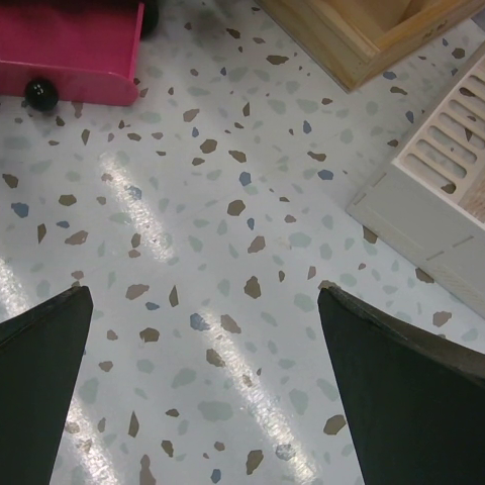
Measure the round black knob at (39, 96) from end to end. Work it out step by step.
True span ~ 2.9 cm
Edge pixels: (30, 106), (52, 84)
Apparent span = sqrt((52 - 30)**2 + (106 - 84)**2) = 31 px
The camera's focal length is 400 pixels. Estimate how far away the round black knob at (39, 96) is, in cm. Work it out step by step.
Distance from the camera = focal length * true span / apparent span = 400 * 2.9 / 31 = 37.4 cm
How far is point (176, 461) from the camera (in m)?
0.301
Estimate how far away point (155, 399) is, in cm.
31.5
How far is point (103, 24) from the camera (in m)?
0.424
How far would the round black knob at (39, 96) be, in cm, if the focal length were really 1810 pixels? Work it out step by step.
Distance from the camera = focal length * true span / apparent span = 1810 * 2.9 / 31 = 169.3 cm
